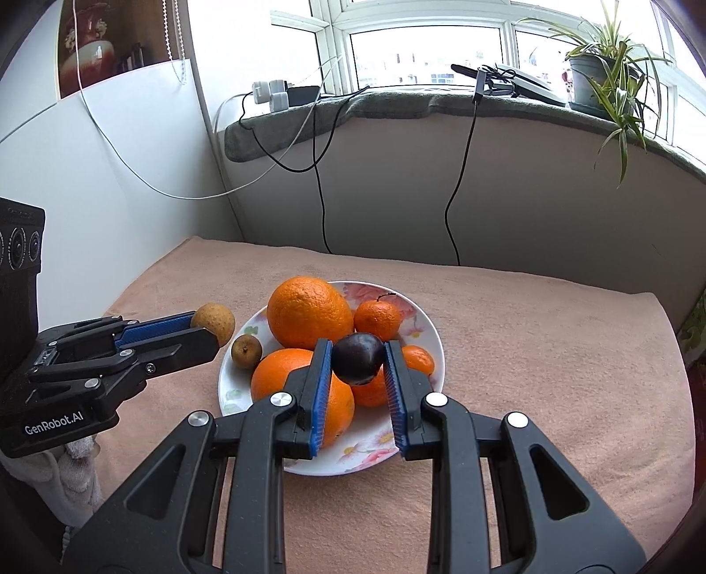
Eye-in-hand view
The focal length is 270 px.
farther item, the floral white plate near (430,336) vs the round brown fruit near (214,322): The floral white plate.
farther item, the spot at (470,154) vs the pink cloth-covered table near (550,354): The spot at (470,154).
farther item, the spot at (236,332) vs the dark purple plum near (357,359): The spot at (236,332).
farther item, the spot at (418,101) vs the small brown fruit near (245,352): The spot at (418,101).
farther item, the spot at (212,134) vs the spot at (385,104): The spot at (212,134).
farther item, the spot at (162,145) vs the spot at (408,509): The spot at (162,145).
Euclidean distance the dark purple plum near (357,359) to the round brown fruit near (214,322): 0.079 m.
